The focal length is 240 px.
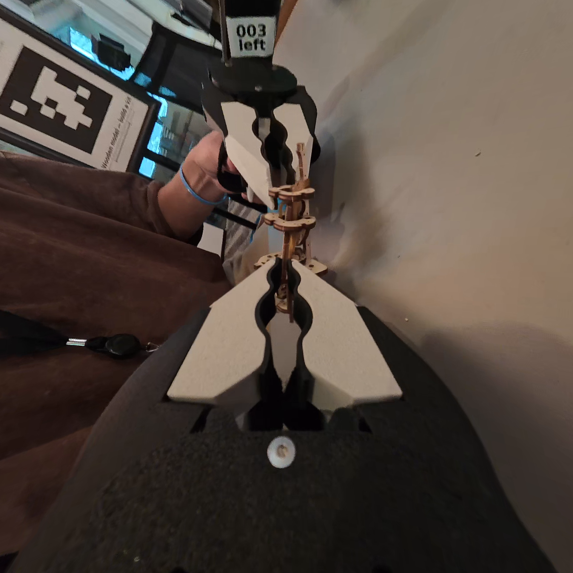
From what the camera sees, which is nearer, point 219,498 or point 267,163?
point 219,498

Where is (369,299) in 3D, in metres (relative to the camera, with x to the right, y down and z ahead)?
(0.052, 0.008, 0.151)

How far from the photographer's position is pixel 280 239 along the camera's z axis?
10.65 inches

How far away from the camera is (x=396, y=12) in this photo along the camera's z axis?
20.6cm

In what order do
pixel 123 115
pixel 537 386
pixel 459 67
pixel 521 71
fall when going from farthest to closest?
1. pixel 123 115
2. pixel 459 67
3. pixel 521 71
4. pixel 537 386

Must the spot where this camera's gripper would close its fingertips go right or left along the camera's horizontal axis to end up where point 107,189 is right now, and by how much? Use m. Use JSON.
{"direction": "left", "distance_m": 0.263}

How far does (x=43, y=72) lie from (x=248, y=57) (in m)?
0.582

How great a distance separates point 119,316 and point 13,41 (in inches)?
24.57

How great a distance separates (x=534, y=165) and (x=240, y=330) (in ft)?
0.448

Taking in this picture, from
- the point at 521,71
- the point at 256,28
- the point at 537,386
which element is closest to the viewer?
the point at 537,386

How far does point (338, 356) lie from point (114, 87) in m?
0.784

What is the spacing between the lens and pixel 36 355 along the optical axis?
249 millimetres

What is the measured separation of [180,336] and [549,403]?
12.5cm

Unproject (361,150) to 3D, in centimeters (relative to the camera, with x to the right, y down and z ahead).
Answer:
(6.2, -11.1, 19.7)

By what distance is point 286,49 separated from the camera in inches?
18.78

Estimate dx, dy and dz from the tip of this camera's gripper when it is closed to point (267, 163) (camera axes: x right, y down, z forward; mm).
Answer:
(-12, -68, 9)

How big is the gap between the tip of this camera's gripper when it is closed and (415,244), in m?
0.076

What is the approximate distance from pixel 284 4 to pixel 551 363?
2.557 feet

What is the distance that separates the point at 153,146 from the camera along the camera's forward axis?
3.624m

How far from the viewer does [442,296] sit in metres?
0.116

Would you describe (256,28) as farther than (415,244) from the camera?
Yes

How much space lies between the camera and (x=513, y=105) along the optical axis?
112 millimetres

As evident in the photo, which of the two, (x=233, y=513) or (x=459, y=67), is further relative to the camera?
(x=459, y=67)

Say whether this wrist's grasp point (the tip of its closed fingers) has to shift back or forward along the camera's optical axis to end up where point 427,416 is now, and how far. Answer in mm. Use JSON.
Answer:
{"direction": "back", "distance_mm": 93}

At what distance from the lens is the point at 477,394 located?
0.095 metres

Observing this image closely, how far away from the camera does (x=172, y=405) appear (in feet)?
0.205

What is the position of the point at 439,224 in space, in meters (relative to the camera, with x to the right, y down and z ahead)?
(0.081, -0.032, 0.126)
